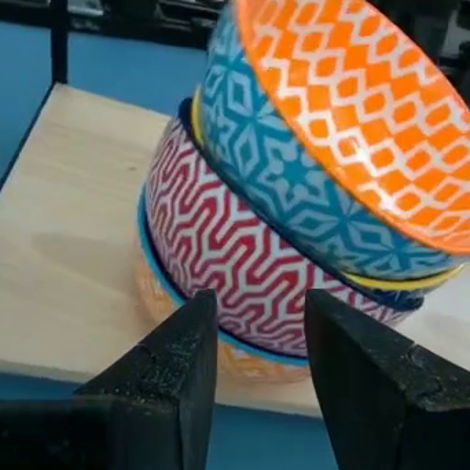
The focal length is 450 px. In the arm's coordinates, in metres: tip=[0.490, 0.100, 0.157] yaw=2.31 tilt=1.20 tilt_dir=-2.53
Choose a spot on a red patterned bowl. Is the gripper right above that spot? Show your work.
Red patterned bowl: pixel (221, 250)
Spot straight below the gripper: below the image
Gap right in the image ≈ -0.008 m
Gap up in the image ≈ 0.027 m
Image right, in the arm's axes = (cos(yaw), sin(yaw)) = (cos(2.31), sin(2.31)) = (-0.674, 0.739)
Image up, in the arm's axes = (-sin(yaw), cos(yaw)) = (-0.739, -0.674)
Move = gap right × image right + gap up × image up = -0.008 × (-0.674, 0.739) + 0.027 × (-0.739, -0.674) = (-0.015, -0.024) m
New position = tip + move = (0.490, 0.100) + (-0.015, -0.024) = (0.475, 0.076) m
Distance to move = √((-0.015)² + (-0.024)²) = 0.028 m
Lined up (within 0.02 m)? 0.028 ≥ 0.02, so no
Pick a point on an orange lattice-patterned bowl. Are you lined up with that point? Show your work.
Orange lattice-patterned bowl: pixel (347, 140)
Spot straight below the gripper: below the image
Gap right in the image ≈ 0.043 m
Gap up in the image ≈ 0.095 m
Image right, in the arm's axes = (cos(yaw), sin(yaw)) = (cos(2.31), sin(2.31)) = (-0.674, 0.739)
Image up, in the arm's axes = (-sin(yaw), cos(yaw)) = (-0.739, -0.674)
Move = gap right × image right + gap up × image up = 0.043 × (-0.674, 0.739) + 0.095 × (-0.739, -0.674) = (-0.099, -0.032) m
New position = tip + move = (0.490, 0.100) + (-0.099, -0.032) = (0.391, 0.068) m
Distance to move = √((-0.099)² + (-0.032)²) = 0.104 m
Lined up (within 0.02 m)? 0.104 ≥ 0.02, so no
